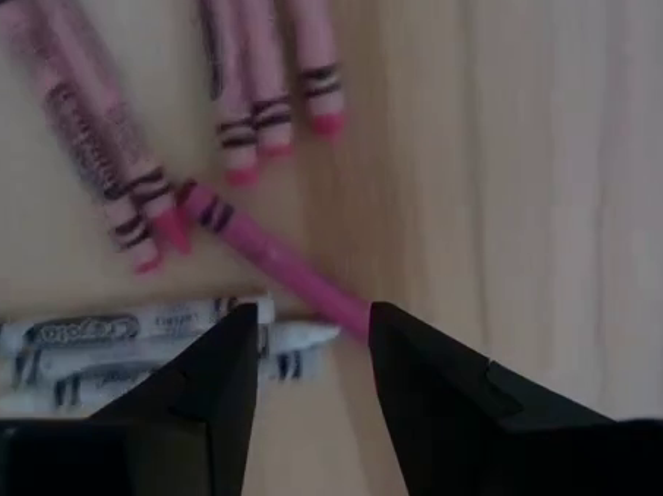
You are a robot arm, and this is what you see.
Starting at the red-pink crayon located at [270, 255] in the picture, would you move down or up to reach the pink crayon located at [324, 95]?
up
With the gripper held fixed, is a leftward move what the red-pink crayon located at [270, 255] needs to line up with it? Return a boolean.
false
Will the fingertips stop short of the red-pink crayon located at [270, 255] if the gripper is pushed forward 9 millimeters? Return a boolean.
true
